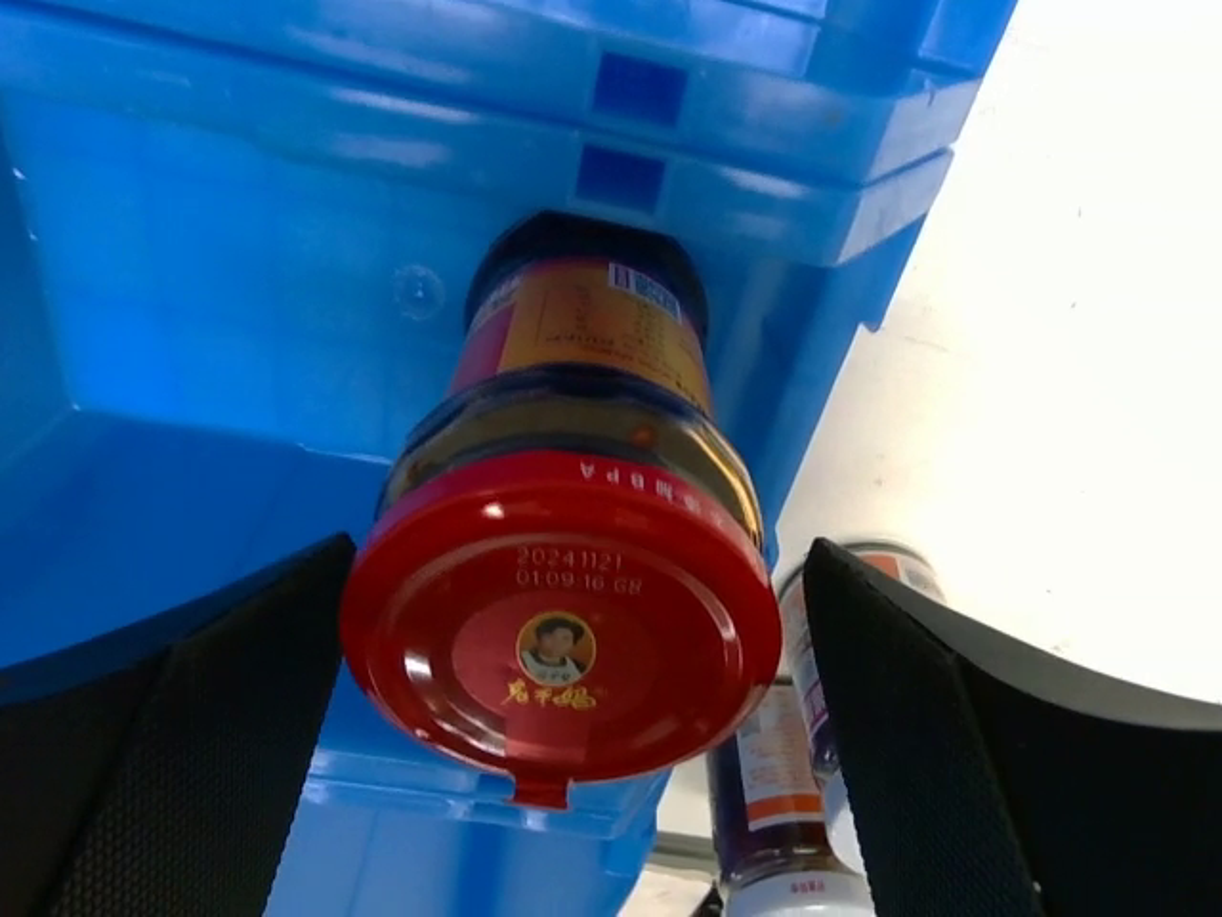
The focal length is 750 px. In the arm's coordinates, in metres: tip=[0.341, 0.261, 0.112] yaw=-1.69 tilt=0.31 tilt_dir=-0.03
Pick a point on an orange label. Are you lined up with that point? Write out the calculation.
Orange label: at (600, 314)
Where the gripper would land: (579, 553)
Offset right in the image ≈ 0.003 m
Offset up in the image ≈ 0.042 m
Image right, in the arm's axes = (cos(yaw), sin(yaw)) = (cos(-1.69), sin(-1.69)) = (-0.119, -0.993)
Image up, in the arm's axes = (-sin(yaw), cos(yaw)) = (0.993, -0.119)
Move = offset right * image right + offset up * image up = 0.003 * (-0.119, -0.993) + 0.042 * (0.993, -0.119) = (0.041, -0.008) m
New position = tip + move = (0.341, 0.261) + (0.041, -0.008) = (0.382, 0.253) m
Distance to move = sqrt(0.041^2 + (-0.008)^2) = 0.042 m
Lined up (within 0.02 m)? 0.042 >= 0.02, so no
